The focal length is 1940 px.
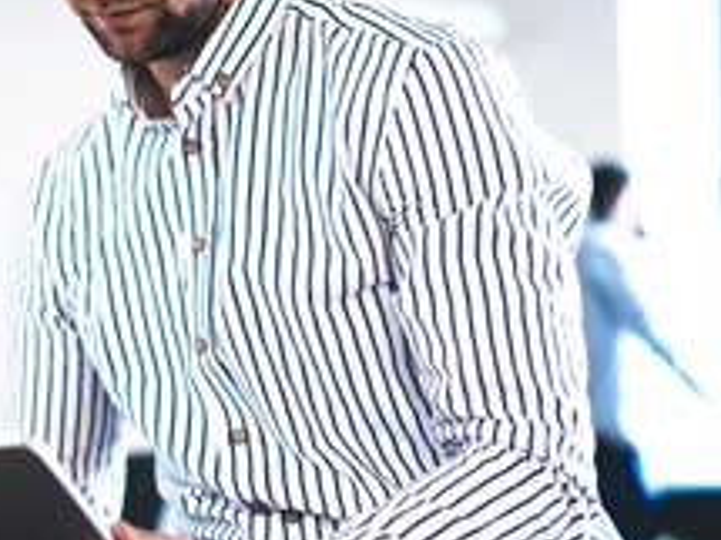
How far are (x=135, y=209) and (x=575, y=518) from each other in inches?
17.5

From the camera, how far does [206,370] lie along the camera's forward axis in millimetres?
1445

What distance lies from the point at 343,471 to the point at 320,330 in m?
0.10

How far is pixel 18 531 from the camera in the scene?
120 centimetres

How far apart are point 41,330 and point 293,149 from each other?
36 cm

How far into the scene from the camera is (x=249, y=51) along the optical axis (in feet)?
4.80

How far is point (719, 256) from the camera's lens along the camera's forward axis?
655 cm

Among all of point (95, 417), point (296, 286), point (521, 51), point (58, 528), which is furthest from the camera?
point (521, 51)

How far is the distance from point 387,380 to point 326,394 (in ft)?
0.15

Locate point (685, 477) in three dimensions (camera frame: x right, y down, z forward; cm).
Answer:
(107, 69, 651)

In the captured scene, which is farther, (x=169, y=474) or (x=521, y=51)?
(x=521, y=51)

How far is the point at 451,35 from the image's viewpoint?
141 cm

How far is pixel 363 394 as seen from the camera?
1.38m

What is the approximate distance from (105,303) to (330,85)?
0.95 feet

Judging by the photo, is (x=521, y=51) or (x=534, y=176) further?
(x=521, y=51)

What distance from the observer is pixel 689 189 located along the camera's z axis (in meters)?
6.67

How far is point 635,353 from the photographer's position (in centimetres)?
670

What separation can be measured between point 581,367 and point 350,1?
344 millimetres

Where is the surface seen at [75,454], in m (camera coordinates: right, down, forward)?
(-0.25, 0.16, 1.66)

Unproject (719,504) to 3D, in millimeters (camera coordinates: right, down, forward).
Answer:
(964, 633, 5305)

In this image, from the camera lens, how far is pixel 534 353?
51.3 inches

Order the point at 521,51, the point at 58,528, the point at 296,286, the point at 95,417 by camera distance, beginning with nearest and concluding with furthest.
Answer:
the point at 58,528 → the point at 296,286 → the point at 95,417 → the point at 521,51

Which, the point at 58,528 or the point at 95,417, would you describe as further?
the point at 95,417
